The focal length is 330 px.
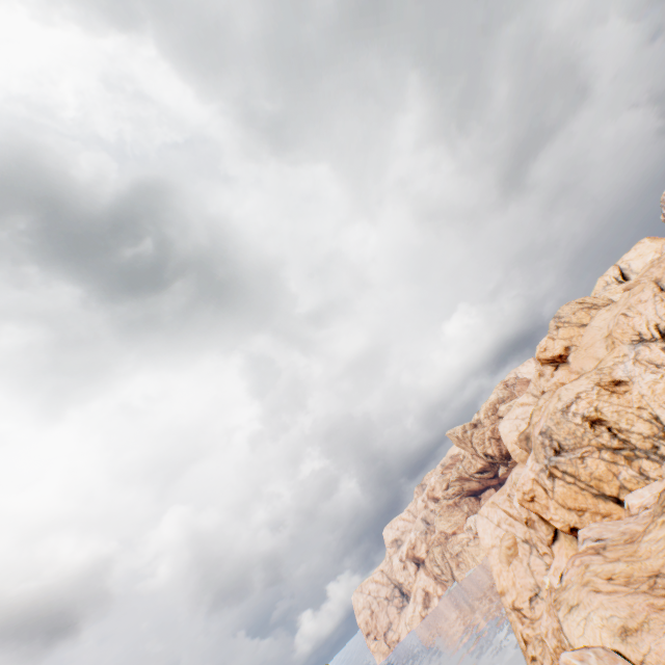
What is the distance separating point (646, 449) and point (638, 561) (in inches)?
853

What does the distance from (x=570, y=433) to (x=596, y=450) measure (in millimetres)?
3310

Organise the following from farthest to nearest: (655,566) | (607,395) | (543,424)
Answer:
(543,424) → (607,395) → (655,566)

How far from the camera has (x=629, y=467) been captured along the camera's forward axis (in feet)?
129

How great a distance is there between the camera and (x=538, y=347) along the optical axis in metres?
68.8

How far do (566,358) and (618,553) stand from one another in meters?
46.2

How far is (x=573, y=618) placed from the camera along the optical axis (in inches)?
919

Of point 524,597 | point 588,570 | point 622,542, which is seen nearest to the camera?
point 588,570

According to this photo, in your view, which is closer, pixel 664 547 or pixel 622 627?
pixel 622 627

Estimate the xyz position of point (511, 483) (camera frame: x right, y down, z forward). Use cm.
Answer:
(3401, 2869, 6309)

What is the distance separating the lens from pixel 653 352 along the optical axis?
42.9m

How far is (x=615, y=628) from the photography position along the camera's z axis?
20.7 metres

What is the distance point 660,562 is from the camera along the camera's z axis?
2245 cm

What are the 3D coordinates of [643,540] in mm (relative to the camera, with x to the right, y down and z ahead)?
(23428, 15684, 25031)

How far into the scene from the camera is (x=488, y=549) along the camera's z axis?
224 ft

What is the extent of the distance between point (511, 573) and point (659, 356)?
48227 mm

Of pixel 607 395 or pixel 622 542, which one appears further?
pixel 607 395

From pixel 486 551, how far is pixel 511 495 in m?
15.5

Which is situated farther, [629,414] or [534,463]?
[534,463]

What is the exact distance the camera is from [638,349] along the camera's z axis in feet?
145

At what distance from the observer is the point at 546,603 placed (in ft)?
161

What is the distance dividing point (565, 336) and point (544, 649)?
52114mm

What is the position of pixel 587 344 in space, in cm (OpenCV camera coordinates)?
(4186, 196, 5456)
